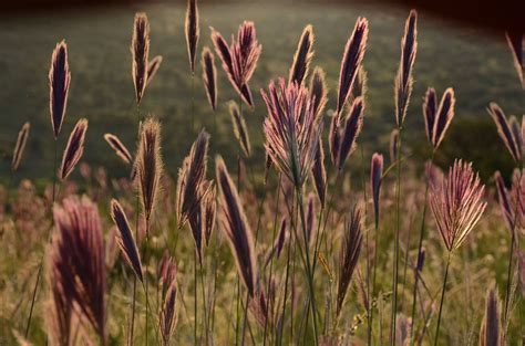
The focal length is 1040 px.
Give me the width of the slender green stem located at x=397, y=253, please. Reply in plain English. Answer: 0.002 m or so.
